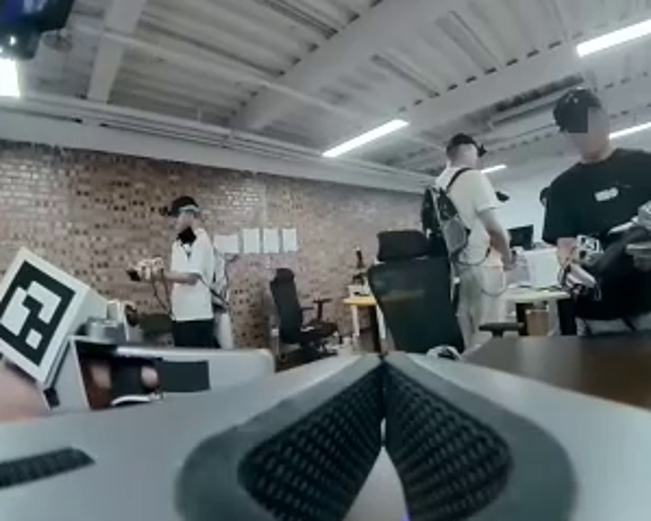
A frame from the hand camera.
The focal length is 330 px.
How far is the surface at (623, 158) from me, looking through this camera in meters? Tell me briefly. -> Measured from the camera, the surface at (623, 158) is 0.8 meters away.
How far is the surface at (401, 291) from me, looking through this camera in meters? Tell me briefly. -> Measured from the camera, the surface at (401, 291) is 1.6 meters away.
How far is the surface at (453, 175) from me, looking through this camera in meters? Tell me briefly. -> Measured from the camera, the surface at (453, 175) is 1.9 meters away.
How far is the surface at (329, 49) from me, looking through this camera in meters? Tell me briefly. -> Measured from the camera, the surface at (329, 49) is 2.3 meters away.
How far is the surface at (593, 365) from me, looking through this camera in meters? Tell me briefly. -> Measured from the camera, the surface at (593, 365) is 0.7 meters away.
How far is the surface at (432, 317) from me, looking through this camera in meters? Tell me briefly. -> Measured from the camera, the surface at (432, 317) is 1.6 meters away.
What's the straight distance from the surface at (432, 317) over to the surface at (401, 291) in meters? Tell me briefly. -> The real-world distance between the surface at (432, 317) and the surface at (401, 291) is approximately 0.2 meters.
